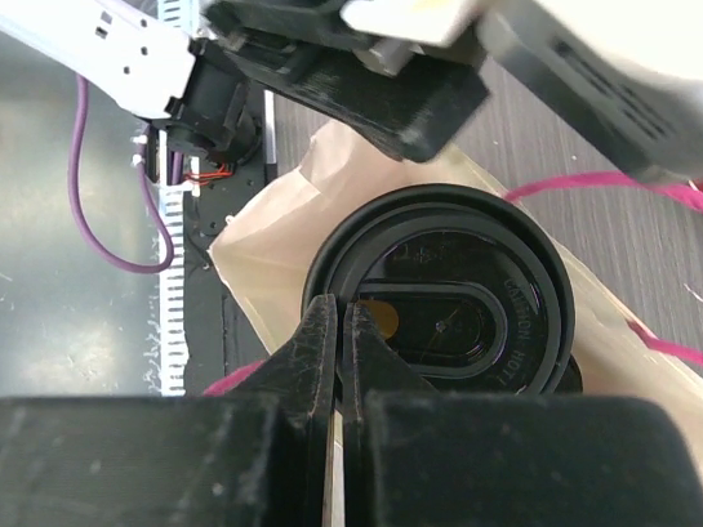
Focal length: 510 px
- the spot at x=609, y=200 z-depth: 18.1 inches.
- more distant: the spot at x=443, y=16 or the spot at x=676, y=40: The spot at x=443, y=16.
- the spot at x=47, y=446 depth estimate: 1.3 inches.
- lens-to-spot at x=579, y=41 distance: 2.8 inches.
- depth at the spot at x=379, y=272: 6.1 inches.
